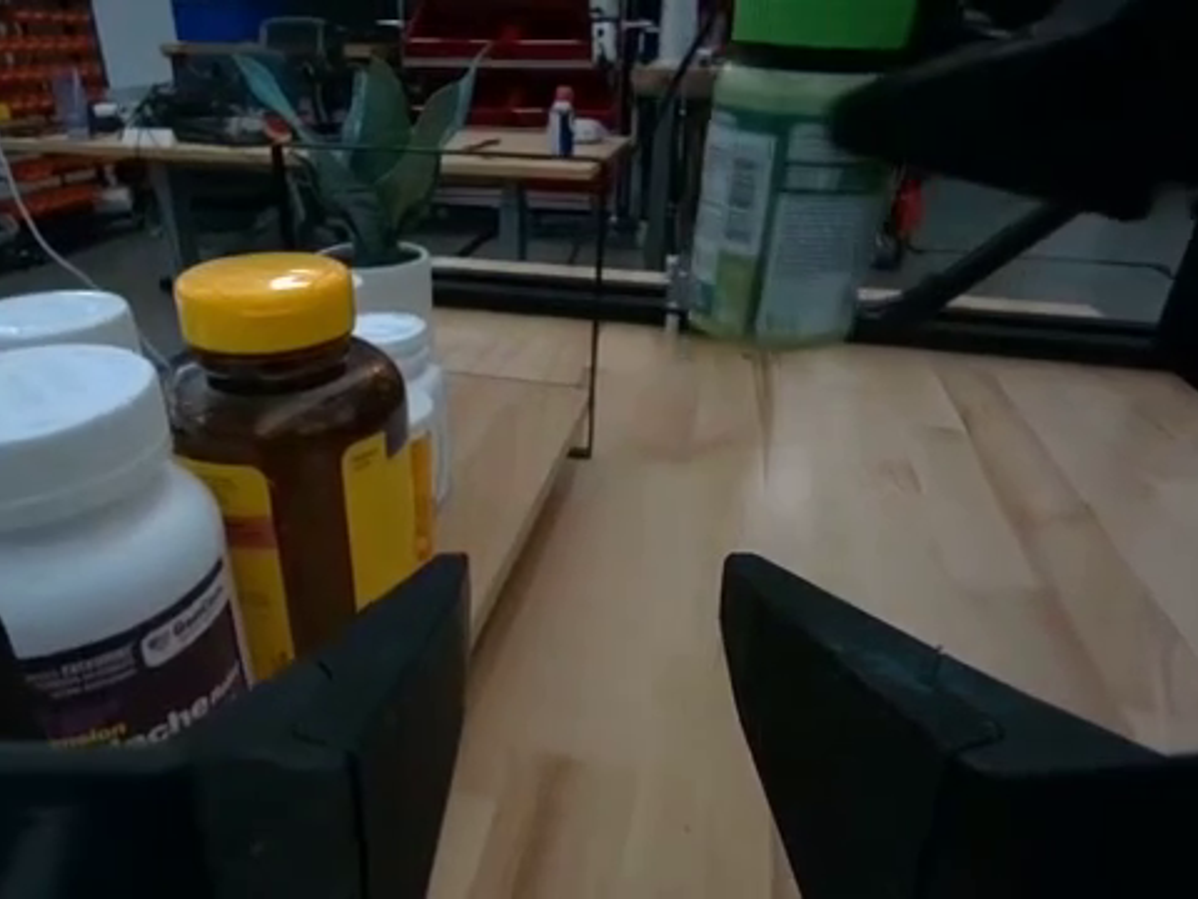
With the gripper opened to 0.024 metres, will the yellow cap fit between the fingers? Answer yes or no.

No.

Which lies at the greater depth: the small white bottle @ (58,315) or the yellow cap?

It's the small white bottle.

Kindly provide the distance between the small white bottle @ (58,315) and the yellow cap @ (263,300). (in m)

Straight line: 0.092 metres.

